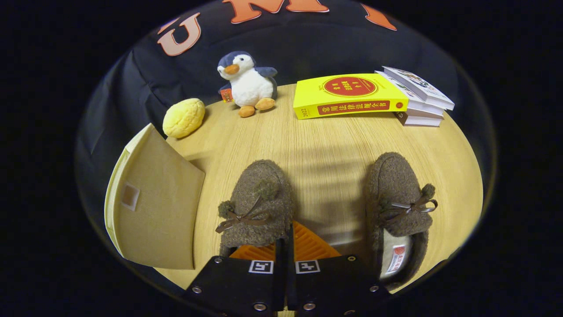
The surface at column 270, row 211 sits 12.5 centimeters from the camera.
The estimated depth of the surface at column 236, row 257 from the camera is 7.5 centimeters.
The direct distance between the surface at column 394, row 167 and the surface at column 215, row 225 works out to 30.2 centimeters.
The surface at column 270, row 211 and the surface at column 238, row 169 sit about 18.0 centimeters from each other.
